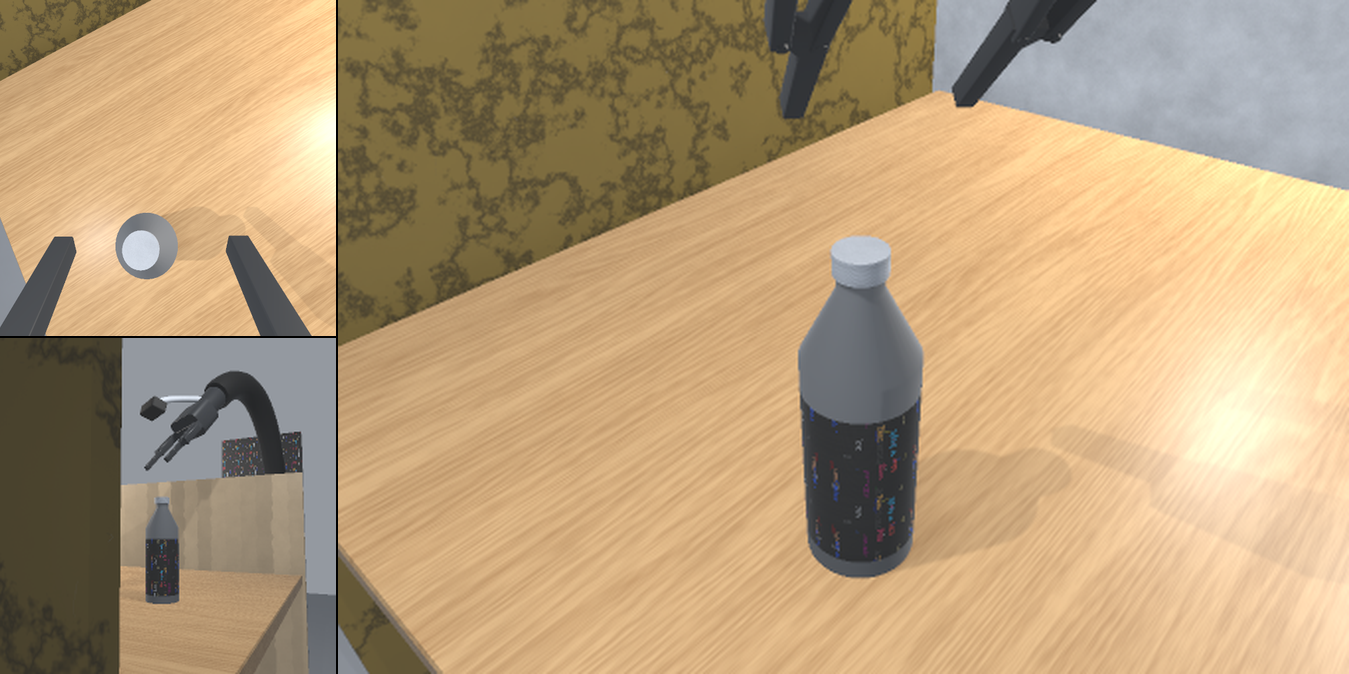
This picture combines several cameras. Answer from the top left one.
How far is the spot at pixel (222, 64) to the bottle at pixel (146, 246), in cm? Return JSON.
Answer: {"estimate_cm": 44.8}
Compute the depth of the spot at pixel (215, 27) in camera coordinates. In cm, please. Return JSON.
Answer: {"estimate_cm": 50.9}
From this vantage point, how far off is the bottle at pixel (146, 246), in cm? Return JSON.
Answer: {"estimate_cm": 16.8}
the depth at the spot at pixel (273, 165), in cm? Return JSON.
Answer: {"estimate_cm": 41.5}
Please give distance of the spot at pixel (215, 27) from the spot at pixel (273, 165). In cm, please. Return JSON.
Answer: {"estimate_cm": 35.2}
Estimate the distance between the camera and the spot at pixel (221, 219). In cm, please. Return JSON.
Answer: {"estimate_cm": 38.3}
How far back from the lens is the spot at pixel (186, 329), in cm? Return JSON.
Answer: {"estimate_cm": 33.3}
